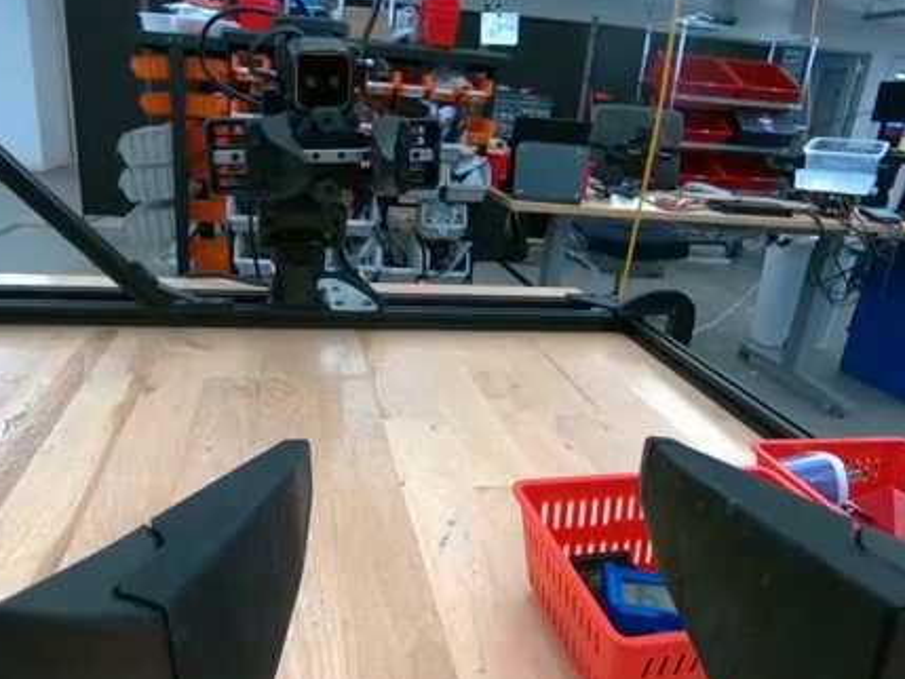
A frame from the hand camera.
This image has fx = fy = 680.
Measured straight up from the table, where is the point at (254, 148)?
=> about 7.6 inches
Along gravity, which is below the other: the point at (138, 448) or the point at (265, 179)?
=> the point at (138, 448)
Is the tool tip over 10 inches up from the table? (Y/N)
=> N
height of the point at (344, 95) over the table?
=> about 9.2 inches
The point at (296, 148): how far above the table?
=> about 7.7 inches
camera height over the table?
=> about 9.6 inches
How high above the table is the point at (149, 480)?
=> about 0.0 inches
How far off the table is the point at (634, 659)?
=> about 1.8 inches
